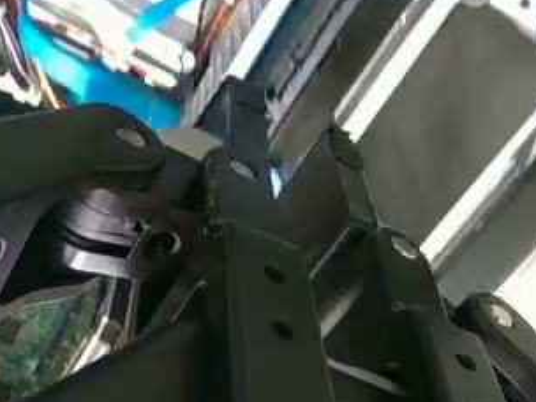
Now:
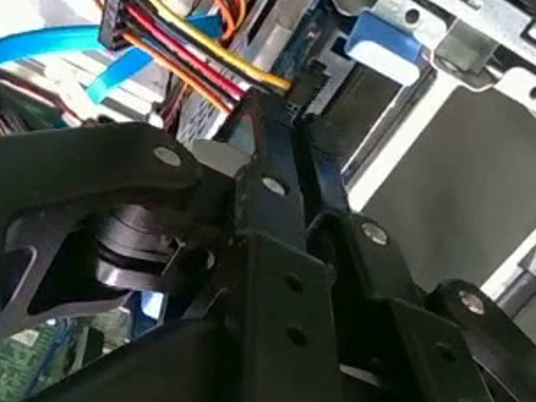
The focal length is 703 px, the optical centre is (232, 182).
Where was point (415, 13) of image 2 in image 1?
out of view
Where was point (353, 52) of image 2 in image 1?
out of view
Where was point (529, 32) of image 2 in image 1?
out of view
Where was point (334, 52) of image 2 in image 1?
out of view
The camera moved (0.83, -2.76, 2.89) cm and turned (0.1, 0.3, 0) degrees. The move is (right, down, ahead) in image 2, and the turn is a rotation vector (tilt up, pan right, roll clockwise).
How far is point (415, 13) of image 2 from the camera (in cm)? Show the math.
Same point in image 1: out of view, so can't triangulate
Depth ≈ 15.3 cm
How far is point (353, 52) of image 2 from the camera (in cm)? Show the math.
Same point in image 1: out of view, so can't triangulate
Depth ≈ 15.3 cm
